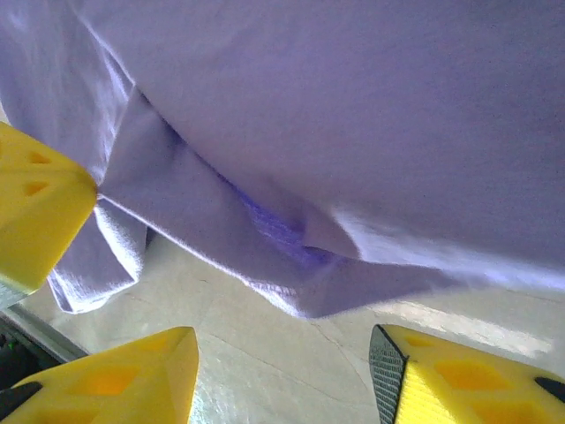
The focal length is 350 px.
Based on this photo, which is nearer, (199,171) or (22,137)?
(22,137)

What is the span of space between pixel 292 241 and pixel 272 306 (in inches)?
2.90

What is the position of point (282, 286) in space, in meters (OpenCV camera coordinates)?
(0.002, 0.029, 0.137)

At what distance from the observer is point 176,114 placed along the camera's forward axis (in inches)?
6.01

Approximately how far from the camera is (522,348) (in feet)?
0.44

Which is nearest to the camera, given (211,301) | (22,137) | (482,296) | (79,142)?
(22,137)

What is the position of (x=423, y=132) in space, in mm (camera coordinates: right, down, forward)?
(49, -28, 118)

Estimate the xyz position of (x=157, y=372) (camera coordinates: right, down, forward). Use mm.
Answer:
(-24, 31, 67)

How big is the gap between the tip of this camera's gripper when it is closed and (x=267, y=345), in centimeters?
12.6

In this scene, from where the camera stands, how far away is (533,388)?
0.06 meters

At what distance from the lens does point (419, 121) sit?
11.8 centimetres

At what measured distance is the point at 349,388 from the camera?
0.600 feet

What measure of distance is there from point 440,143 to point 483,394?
0.08m

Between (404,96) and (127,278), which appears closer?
(404,96)

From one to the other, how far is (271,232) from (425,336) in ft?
0.25

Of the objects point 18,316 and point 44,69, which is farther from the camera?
point 18,316

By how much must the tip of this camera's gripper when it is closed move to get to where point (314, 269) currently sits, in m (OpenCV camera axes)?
(0.013, -0.012, 0.050)

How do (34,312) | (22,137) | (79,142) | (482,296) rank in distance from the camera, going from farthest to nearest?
(34,312), (79,142), (482,296), (22,137)

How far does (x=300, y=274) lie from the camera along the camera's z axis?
141 mm

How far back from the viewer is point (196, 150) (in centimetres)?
15.0

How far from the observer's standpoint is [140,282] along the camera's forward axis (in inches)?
10.89

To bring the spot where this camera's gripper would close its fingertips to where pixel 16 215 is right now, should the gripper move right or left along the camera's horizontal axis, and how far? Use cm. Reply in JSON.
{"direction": "left", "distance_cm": 7.3}

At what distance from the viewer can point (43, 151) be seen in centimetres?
11.0

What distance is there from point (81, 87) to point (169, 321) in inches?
7.81

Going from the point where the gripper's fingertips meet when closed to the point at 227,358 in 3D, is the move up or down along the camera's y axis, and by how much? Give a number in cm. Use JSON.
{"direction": "down", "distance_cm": 6.3}

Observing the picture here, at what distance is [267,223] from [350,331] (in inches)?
3.01

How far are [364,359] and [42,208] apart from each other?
0.15 meters
